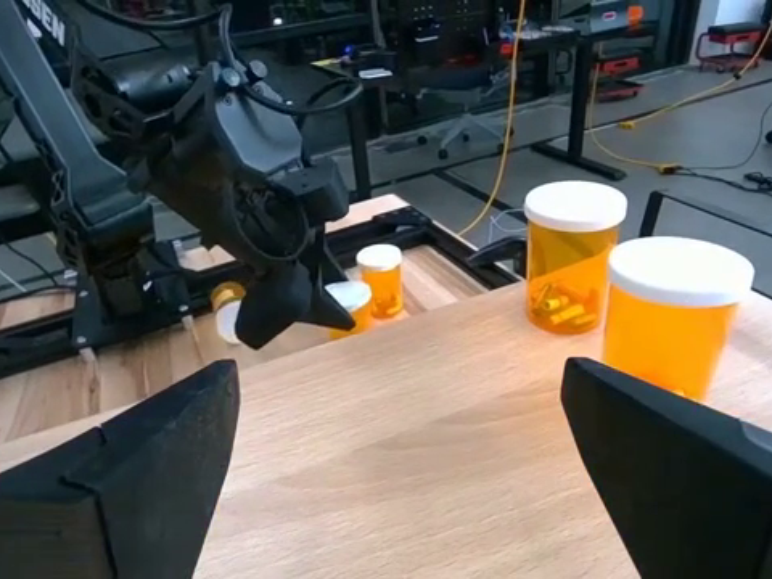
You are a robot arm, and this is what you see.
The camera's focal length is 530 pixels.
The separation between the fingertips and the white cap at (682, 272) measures 5.1 inches.
